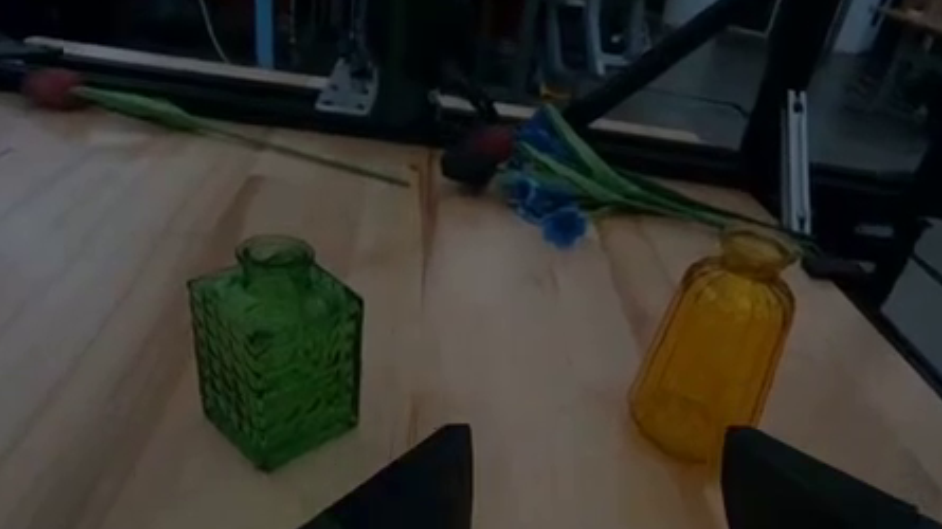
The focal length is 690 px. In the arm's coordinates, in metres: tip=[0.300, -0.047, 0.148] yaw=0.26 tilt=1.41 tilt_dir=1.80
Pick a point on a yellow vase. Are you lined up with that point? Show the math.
Yellow vase: pixel (703, 379)
Going straight down, the gripper lands: below the image
Gap right in the image ~ 0.086 m
Gap up in the image ~ 0.191 m
Image right, in the arm's axes = (cos(yaw), sin(yaw)) = (cos(0.26), sin(0.26)) = (0.966, 0.257)
Image up, in the arm's axes = (-sin(yaw), cos(yaw)) = (-0.257, 0.966)
Move = gap right * image right + gap up * image up = 0.086 * (0.966, 0.257) + 0.191 * (-0.257, 0.966) = (0.034, 0.207) m
Target = tip + move = (0.300, -0.047) + (0.034, 0.207) = (0.334, 0.160) m
Distance to move = sqrt(0.034**2 + 0.207**2) = 0.210 m
Lined up (within 0.02 m)? 0.210 >= 0.02, so no
